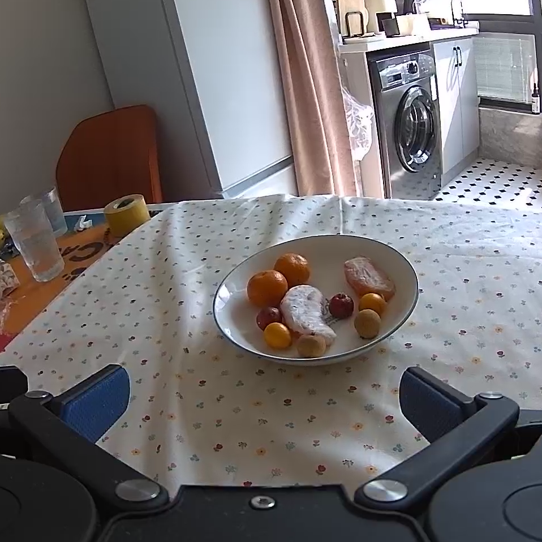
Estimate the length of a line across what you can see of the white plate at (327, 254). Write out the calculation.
Actual size ~ 20.7 cm
Opposite edges: (213, 304), (417, 296)
Size in the image = sqrt((417 - 213)**2 + (304 - 296)**2) = 204 px
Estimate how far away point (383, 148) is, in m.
1.784
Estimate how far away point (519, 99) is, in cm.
232.7
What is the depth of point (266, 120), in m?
1.330
